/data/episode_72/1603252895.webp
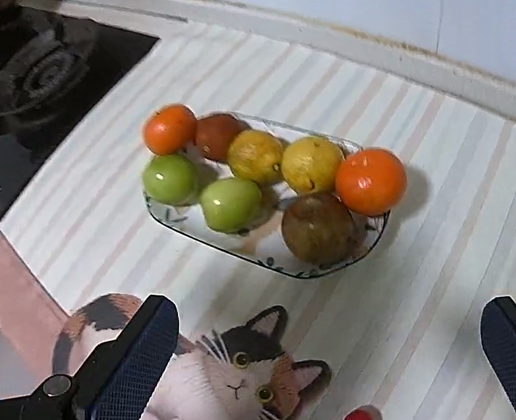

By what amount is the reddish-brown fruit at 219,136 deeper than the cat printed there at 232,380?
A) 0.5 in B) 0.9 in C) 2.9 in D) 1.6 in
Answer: C) 2.9 in
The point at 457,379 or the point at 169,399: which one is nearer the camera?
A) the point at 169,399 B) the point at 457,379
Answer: B) the point at 457,379
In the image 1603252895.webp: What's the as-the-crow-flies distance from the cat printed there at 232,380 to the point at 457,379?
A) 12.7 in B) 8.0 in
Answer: B) 8.0 in
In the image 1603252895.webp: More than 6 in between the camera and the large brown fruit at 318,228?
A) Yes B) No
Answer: A) Yes
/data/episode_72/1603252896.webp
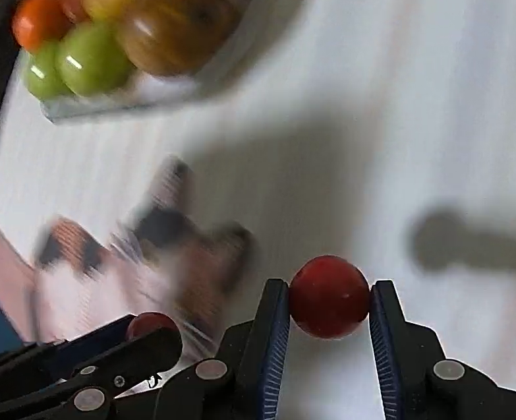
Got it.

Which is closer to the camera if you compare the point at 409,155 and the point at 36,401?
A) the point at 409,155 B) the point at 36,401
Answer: B) the point at 36,401
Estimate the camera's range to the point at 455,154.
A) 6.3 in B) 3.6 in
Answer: A) 6.3 in
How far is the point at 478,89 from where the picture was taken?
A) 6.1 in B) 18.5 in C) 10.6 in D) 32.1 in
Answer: A) 6.1 in
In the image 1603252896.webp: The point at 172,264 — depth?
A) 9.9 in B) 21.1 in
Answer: A) 9.9 in
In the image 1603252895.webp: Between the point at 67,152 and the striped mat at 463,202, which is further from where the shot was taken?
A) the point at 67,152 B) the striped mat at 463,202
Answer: A) the point at 67,152
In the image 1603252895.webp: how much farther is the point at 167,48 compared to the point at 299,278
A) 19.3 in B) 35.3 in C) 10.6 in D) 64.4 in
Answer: C) 10.6 in
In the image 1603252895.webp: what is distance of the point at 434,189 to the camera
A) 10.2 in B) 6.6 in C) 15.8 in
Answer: C) 15.8 in
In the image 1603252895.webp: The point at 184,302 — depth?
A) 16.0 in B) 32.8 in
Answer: A) 16.0 in
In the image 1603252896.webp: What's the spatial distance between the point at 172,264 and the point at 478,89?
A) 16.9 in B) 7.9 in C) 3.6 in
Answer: B) 7.9 in
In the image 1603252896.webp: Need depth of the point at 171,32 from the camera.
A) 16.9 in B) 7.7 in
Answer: B) 7.7 in
